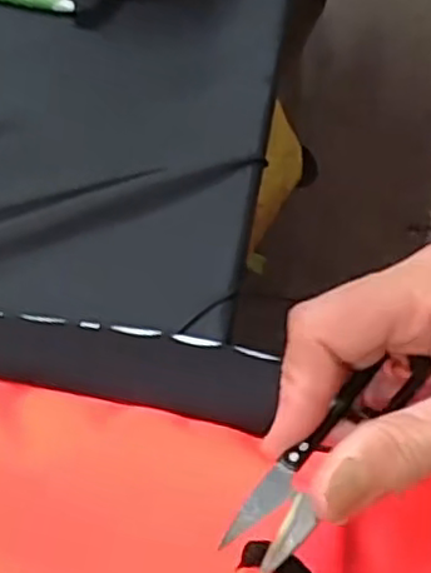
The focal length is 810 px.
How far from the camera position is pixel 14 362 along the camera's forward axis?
1.132 ft

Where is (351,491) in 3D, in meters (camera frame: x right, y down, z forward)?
(0.037, 0.056, 0.221)

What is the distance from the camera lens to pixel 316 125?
147.1 cm

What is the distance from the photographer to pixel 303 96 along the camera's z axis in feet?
4.92

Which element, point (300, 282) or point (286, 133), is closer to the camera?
point (286, 133)

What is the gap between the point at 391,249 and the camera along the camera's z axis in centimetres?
137.3

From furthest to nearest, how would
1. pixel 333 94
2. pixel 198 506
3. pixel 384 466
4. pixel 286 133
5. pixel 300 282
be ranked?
pixel 333 94 → pixel 300 282 → pixel 286 133 → pixel 198 506 → pixel 384 466

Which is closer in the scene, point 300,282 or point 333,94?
point 300,282

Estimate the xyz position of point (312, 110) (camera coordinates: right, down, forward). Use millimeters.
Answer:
(178, -322, 1491)

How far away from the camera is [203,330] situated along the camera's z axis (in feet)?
1.29

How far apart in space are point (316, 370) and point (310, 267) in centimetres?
110.2

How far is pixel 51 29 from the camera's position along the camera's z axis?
51.0 cm

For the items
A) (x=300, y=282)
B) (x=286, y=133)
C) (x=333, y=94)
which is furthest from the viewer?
(x=333, y=94)

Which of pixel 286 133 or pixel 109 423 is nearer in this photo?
pixel 109 423

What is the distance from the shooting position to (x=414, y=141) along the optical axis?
4.764 ft

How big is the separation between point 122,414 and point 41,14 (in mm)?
298

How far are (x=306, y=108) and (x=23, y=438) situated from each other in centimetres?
125.9

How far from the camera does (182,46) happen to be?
0.51 metres

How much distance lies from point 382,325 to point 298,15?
2.933 feet

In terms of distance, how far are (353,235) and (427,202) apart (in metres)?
0.15

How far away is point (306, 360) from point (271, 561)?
57 millimetres

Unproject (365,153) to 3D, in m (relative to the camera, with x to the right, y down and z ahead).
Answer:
(0.267, -0.237, 1.444)

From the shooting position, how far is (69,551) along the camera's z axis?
0.30 m
